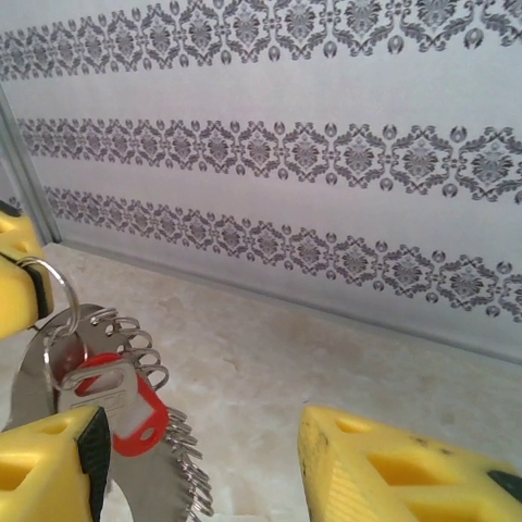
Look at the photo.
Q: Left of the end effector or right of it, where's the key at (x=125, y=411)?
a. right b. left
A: b.
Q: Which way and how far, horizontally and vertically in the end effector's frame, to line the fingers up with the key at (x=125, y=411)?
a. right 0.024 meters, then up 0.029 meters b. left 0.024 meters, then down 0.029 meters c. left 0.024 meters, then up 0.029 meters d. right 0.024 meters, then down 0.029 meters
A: b.
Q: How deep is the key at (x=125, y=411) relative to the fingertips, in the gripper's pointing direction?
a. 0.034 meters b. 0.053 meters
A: a.
